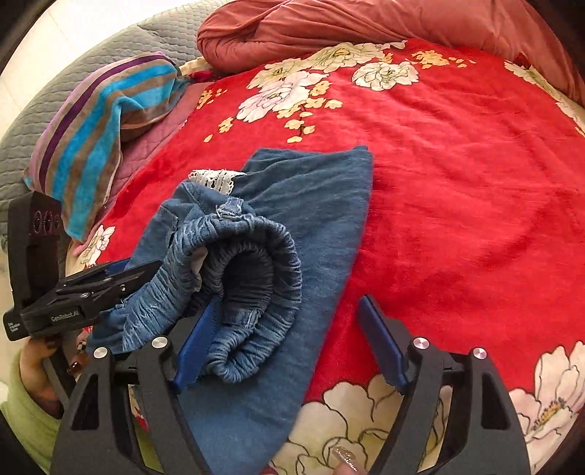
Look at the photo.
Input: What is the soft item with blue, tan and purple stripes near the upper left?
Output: It is a striped piece of cloth, possibly a pillow or a folded blanket.
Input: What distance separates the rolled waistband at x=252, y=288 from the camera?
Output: 11.1 cm
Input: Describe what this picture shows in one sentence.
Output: A dark blue garment with a bunched, gathered part lies on red floral fabric, with black gripper parts in the foreground and a striped cloth item in the background.
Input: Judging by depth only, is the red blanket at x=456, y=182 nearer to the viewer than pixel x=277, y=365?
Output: no
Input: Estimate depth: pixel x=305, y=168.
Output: 15.4 cm
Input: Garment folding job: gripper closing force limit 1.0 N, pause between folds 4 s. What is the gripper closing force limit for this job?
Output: 1.0 N
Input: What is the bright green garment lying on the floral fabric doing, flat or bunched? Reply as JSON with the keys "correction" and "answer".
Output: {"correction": "The garment on the floral fabric is dark blue, not bright green.", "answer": "It is partly bunched up and partly flat."}
